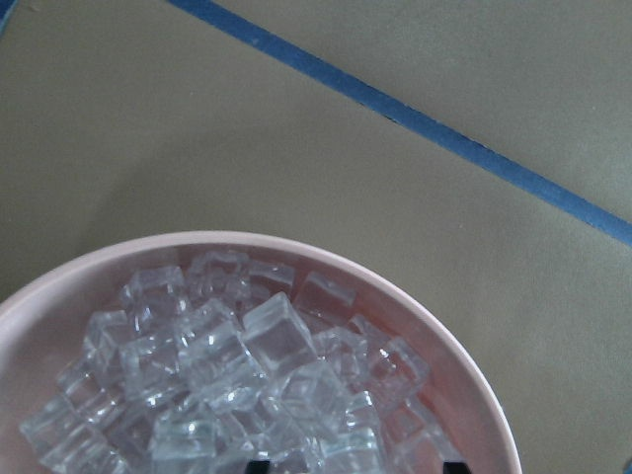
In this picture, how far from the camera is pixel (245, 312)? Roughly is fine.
about 18 centimetres

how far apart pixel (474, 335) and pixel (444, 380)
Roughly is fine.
about 8 centimetres

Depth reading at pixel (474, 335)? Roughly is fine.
about 24 centimetres

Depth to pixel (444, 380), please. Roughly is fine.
about 18 centimetres

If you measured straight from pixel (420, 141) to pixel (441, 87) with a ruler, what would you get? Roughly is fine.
about 3 centimetres

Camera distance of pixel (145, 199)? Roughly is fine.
about 23 centimetres

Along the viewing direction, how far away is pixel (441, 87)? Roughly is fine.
about 23 centimetres

